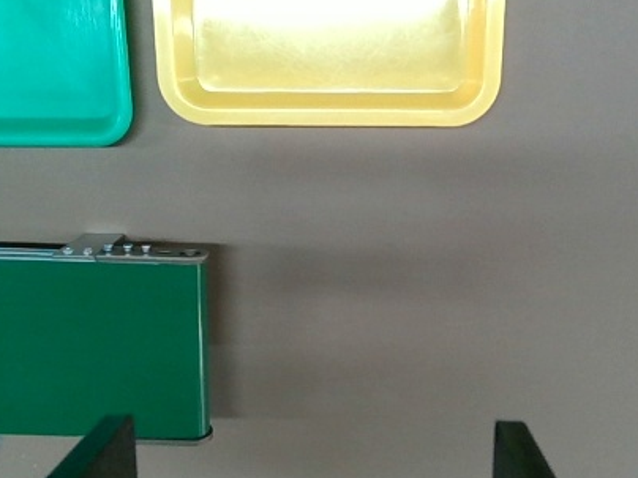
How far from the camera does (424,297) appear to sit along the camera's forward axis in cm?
54.1

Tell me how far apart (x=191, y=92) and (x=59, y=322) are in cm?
20.7

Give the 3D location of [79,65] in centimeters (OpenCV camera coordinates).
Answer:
(-19.3, -14.1, 50.0)

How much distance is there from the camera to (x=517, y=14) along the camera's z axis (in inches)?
18.50

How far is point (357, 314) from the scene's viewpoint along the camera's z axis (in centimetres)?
54.9

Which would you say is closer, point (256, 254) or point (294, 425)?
point (256, 254)

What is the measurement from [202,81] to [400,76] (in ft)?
0.526

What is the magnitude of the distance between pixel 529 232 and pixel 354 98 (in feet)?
0.626

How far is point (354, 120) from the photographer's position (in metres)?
0.478

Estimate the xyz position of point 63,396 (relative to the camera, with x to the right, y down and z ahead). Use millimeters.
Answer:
(-202, 125, 506)

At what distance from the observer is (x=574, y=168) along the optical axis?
501 millimetres

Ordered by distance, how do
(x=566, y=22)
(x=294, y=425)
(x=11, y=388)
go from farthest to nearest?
(x=294, y=425)
(x=11, y=388)
(x=566, y=22)

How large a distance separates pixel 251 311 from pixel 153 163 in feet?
0.506

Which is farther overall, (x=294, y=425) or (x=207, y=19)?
(x=294, y=425)

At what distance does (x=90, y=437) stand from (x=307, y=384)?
44.0 centimetres

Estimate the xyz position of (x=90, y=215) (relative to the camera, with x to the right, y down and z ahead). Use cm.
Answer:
(-19.5, -2.1, 53.6)

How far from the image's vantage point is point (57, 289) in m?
0.481

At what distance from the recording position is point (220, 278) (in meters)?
0.546

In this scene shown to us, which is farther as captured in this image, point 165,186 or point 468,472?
point 468,472

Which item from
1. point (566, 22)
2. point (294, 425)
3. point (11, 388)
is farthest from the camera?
point (294, 425)

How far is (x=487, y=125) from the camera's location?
0.496 m

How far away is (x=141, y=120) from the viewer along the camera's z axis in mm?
511

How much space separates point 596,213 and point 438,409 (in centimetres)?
22.9
